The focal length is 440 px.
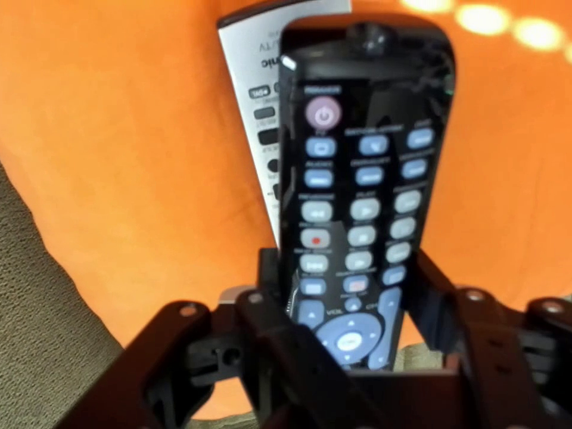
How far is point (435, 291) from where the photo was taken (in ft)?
0.45

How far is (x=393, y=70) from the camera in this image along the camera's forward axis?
11.5cm

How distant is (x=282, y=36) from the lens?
117 mm

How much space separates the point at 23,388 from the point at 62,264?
0.412 ft

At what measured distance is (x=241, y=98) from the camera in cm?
17.1

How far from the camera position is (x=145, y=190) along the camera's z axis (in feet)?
0.67

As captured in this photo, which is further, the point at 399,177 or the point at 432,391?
the point at 399,177

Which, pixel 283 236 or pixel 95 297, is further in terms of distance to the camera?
pixel 95 297

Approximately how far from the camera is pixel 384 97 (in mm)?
117

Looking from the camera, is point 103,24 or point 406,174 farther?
point 103,24

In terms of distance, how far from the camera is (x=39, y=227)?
0.22 metres

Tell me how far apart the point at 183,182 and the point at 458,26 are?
0.14 metres

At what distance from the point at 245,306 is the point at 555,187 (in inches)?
7.44

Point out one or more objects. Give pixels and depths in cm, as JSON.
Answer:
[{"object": "grey remote", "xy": [260, 112], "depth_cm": 17.5}, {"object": "black remote", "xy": [354, 196], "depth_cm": 13.0}]

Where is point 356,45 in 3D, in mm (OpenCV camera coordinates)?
(18, -43, 113)

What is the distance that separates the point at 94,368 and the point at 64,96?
0.26m

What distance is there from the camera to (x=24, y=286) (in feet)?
0.98

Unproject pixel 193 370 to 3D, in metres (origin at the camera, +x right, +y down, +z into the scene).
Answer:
(-0.024, 0.041, 0.112)
